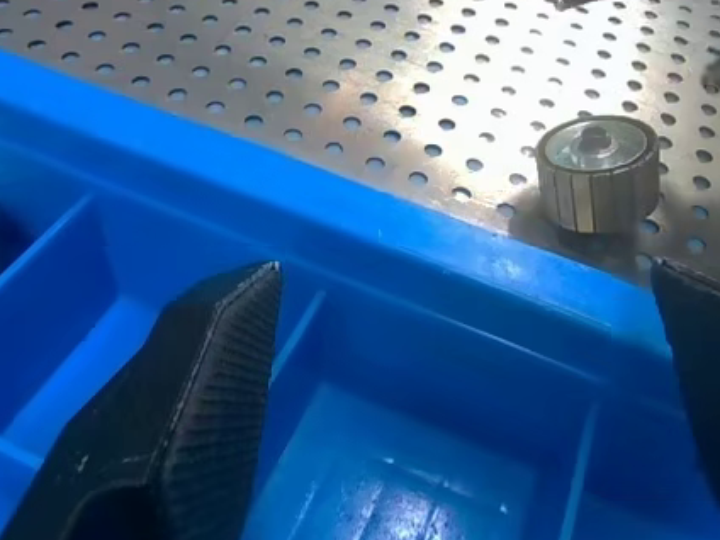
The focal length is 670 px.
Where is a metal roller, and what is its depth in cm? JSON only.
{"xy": [595, 160], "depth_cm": 20.1}
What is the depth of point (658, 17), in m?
0.31
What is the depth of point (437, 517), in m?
0.14
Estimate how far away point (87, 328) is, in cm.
15.9
